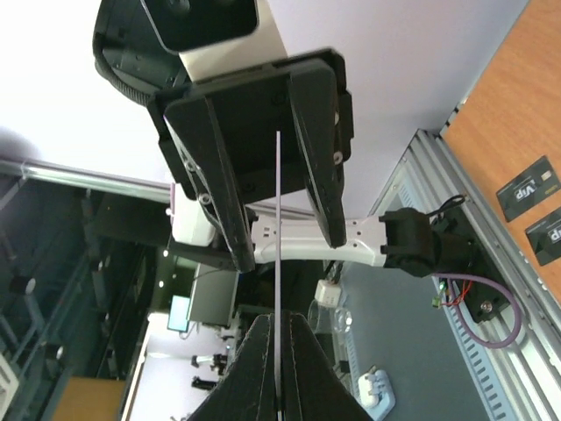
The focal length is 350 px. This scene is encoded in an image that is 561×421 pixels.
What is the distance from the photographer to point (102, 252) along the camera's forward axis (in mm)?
3962

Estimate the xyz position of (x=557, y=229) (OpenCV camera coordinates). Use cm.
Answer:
(33.1, 2.5, 40.2)

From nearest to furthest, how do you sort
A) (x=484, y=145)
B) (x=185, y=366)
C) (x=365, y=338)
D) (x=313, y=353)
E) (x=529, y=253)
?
(x=313, y=353)
(x=529, y=253)
(x=484, y=145)
(x=365, y=338)
(x=185, y=366)

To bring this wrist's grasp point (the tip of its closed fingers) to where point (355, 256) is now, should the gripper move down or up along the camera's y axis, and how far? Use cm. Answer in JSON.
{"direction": "down", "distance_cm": 3.5}

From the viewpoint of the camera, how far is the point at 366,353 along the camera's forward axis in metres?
0.78

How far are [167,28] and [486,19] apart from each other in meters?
0.65

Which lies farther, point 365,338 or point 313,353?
point 365,338

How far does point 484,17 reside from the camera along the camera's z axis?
0.58 m

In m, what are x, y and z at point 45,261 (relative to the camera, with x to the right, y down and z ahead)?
(-2.272, 0.524, 3.329)

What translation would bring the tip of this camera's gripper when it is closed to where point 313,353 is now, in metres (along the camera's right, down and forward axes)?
(0.006, -0.005, -0.027)

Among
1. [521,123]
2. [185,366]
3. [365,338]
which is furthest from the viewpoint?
[185,366]

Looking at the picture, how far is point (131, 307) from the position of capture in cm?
406.0

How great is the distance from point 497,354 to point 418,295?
19.3 centimetres

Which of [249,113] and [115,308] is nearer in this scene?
[249,113]

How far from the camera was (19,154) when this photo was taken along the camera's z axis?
0.74 m

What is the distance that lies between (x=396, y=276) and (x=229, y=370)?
2.348 feet

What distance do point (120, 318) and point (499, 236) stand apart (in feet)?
14.26

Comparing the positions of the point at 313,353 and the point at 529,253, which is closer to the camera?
the point at 313,353

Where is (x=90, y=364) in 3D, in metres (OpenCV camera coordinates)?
(-2.253, 1.881, 4.104)

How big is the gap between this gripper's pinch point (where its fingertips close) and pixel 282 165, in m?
0.11

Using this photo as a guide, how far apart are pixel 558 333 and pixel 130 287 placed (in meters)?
4.27

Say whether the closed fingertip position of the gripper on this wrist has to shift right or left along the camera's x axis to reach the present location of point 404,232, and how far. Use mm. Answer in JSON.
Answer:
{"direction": "right", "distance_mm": 178}

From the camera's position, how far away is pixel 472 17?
0.58 meters

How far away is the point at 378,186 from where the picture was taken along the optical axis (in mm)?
845

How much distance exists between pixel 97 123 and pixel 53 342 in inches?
154.51

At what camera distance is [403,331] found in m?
0.66

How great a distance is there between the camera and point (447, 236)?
0.52m
